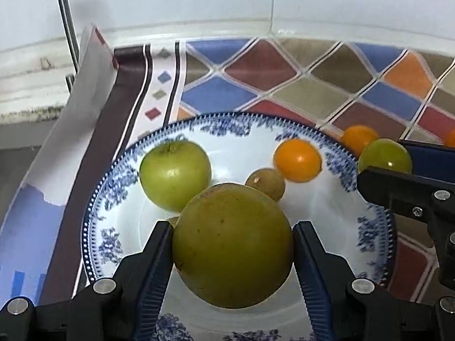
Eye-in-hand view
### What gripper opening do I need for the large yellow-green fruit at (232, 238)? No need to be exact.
Best guess: 0.04 meters.

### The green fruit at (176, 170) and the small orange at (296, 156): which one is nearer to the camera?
The green fruit is closest.

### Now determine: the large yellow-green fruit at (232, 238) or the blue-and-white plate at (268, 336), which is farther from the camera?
I think the blue-and-white plate.

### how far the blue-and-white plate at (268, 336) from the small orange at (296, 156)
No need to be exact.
Around 0.13 meters, point to point.

